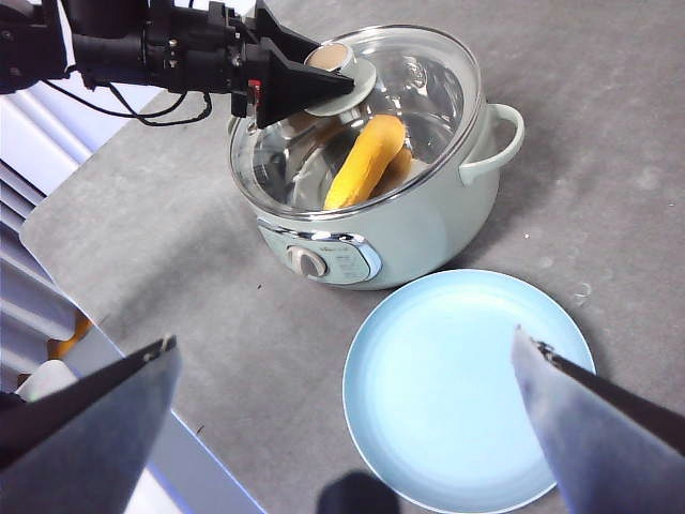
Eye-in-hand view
To line the gripper up with the light-blue plate at pixel x=439, y=423, it needs to move 7.2 cm to the right.
Along the tool axis, the light-blue plate at pixel x=439, y=423 sits beyond the tool tip by 19.9 cm.
For the arm to point straight at the light-blue plate at pixel x=439, y=423, its up/down shift in the gripper's own frame is 19.5 cm down.
